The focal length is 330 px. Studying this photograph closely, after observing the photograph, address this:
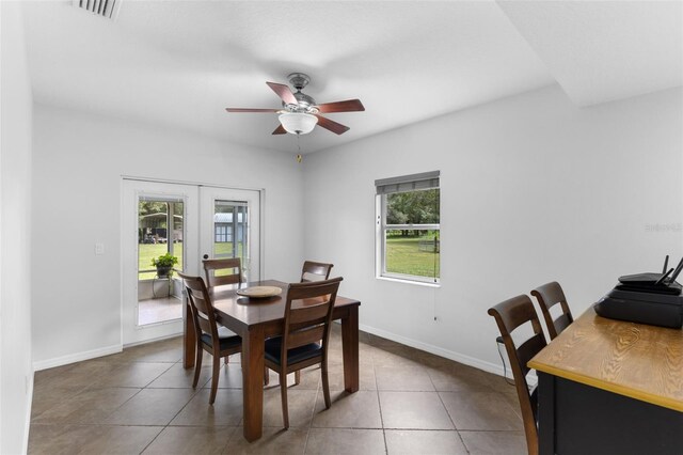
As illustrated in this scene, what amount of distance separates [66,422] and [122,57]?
8.24 feet

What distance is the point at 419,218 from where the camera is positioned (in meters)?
3.74

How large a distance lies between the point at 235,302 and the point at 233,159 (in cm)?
241

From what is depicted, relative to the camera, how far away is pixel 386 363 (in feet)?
10.5

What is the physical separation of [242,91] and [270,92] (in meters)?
0.23

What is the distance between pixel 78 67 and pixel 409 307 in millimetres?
3628

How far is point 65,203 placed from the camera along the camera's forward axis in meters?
3.23

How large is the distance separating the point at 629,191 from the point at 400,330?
8.06ft

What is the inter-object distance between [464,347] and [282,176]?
10.8 ft

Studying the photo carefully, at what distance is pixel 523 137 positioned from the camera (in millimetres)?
2820

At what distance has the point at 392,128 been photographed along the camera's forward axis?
3795mm

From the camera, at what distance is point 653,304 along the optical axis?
4.94 feet

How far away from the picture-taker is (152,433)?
2.11 m

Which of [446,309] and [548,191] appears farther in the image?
[446,309]

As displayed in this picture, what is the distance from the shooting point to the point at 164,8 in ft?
5.77

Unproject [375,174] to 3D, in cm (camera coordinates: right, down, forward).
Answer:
(41, -65, 404)

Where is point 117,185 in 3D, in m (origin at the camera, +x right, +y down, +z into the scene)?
(-2.40, -0.45, 3.53)

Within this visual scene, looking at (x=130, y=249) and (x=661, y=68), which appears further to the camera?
(x=130, y=249)

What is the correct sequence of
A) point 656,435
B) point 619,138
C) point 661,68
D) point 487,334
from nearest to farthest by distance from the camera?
point 656,435
point 661,68
point 619,138
point 487,334

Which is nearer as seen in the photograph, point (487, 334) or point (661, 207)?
point (661, 207)

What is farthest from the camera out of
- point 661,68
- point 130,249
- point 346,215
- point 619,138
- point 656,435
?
point 346,215

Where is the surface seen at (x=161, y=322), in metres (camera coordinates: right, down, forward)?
(-2.12, 1.11, 3.88)

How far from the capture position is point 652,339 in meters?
1.34
